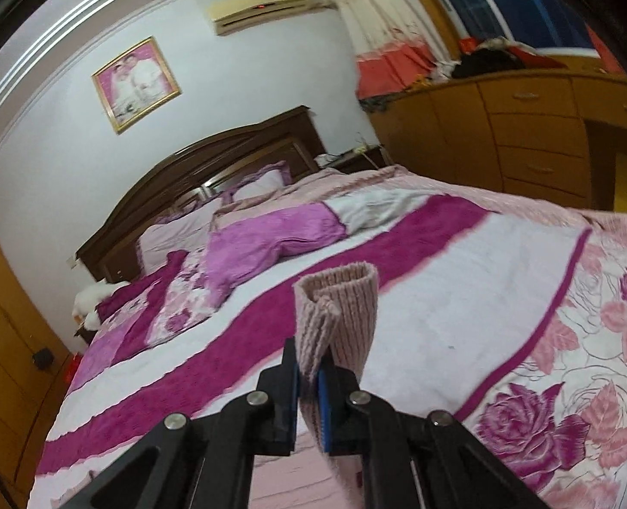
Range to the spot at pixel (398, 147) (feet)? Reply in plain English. Maybe 5.7 ft.
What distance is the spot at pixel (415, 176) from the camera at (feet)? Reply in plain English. It's roughly 2.7 ft from the lens.
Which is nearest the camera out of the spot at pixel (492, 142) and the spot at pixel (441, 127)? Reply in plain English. The spot at pixel (492, 142), it seems.
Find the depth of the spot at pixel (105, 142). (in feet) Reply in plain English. Maybe 4.4 ft.
